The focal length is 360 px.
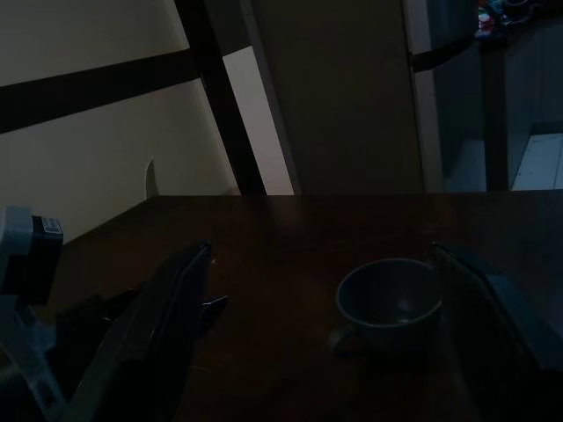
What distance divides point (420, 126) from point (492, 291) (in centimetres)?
94.4

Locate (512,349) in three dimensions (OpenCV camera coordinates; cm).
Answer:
(4.5, 2.8, 6.9)

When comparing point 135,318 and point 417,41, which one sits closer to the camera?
point 135,318

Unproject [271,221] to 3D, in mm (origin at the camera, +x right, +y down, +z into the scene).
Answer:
(-20, 30, 686)

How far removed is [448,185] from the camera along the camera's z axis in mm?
996

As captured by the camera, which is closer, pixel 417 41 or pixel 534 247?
pixel 534 247

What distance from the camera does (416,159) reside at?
979 mm

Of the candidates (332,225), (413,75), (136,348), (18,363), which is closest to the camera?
(136,348)

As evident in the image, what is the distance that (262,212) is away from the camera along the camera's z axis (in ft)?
2.419

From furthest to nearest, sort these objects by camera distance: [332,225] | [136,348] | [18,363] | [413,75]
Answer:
[413,75]
[332,225]
[18,363]
[136,348]

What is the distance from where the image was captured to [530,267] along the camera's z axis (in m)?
0.376

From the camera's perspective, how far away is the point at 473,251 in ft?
1.419

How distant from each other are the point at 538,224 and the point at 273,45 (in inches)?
31.15

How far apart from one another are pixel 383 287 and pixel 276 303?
14.9cm

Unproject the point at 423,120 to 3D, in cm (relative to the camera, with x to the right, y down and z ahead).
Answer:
(36.8, -21.9, 92.8)

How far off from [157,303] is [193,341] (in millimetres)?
17

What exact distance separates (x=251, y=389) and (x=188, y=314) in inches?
11.51

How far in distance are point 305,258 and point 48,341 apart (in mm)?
366

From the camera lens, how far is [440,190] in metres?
0.976

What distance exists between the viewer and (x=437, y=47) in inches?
33.81

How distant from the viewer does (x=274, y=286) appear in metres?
0.489

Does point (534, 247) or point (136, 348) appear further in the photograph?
point (534, 247)

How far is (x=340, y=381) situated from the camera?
316 mm
